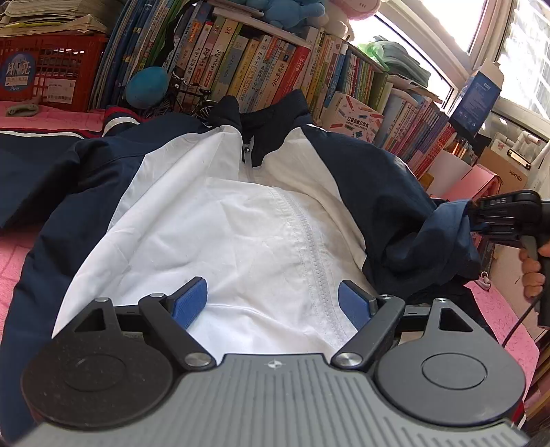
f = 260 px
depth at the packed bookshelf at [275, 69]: 0.435 metres.
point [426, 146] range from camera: 0.633 metres.
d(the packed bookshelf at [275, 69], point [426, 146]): 0.490 metres.
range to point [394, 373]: 0.051 metres.
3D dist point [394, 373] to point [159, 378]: 0.057 metres.
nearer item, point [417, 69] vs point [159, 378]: Point [159, 378].
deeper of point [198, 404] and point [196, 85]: Point [196, 85].
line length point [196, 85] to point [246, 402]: 0.483 metres.
